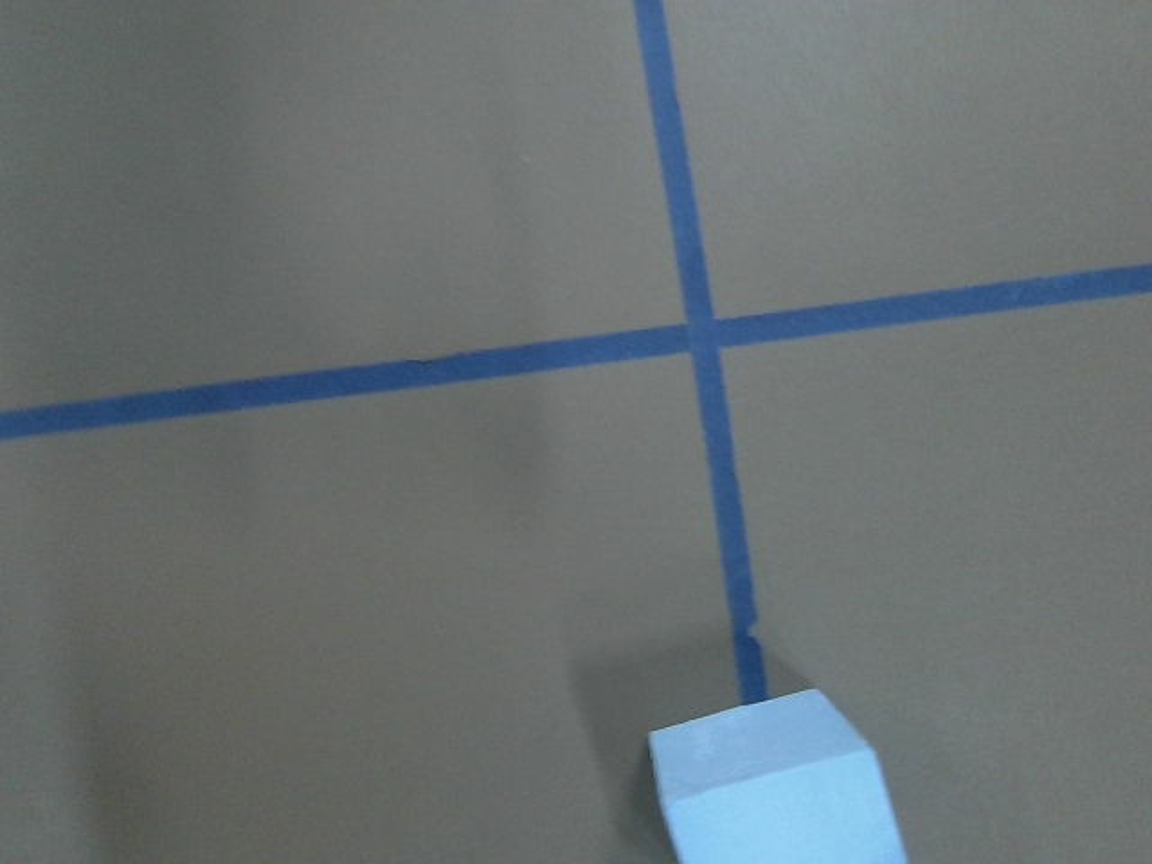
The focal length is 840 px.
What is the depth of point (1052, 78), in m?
0.283
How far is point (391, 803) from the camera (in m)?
0.289
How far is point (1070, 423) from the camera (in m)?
0.286
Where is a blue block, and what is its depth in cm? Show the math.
Pixel: (774, 782)
Endpoints: (669, 822), (880, 771)
Span in pixels = sqrt((880 - 669)^2 + (822 - 771)^2) = 217 px
Physical span: about 5.9 cm
Distance = focal length * physical span / span in pixels = 840 * 5.9 / 217 = 22.8 cm
